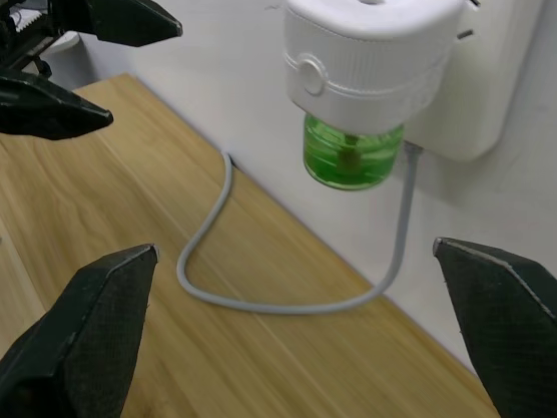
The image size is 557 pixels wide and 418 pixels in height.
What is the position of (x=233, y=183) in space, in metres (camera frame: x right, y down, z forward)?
(-0.052, -0.028, 0.444)

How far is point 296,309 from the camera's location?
0.34 meters

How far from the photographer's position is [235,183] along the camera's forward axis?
1.458 feet

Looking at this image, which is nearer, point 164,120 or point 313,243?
point 313,243

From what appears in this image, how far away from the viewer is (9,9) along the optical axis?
18.0cm

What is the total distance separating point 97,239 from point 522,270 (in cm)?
38.8

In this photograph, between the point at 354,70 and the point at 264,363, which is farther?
the point at 264,363

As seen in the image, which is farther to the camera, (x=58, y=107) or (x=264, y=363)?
(x=264, y=363)

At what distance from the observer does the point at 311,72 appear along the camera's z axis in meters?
0.14

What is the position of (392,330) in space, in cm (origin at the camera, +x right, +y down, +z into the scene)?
(9.6, 10.3, 32.9)

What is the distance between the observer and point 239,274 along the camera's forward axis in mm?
363

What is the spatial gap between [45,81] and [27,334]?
103mm

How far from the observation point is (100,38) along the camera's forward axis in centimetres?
20.6

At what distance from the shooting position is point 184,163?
46.8 centimetres

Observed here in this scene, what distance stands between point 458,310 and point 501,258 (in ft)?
0.06

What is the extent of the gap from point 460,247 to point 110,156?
46.4cm

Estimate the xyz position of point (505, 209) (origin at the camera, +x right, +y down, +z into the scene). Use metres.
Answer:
(0.128, 0.000, 0.222)

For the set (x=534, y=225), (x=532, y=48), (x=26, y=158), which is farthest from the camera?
(x=26, y=158)

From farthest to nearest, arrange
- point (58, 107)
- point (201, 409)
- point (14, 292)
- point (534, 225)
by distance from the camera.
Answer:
point (14, 292), point (201, 409), point (534, 225), point (58, 107)

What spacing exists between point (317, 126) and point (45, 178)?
40.1 centimetres

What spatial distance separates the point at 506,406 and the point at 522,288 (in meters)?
0.02

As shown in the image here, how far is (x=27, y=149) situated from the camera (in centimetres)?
47.9

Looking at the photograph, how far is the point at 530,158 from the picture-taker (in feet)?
0.65
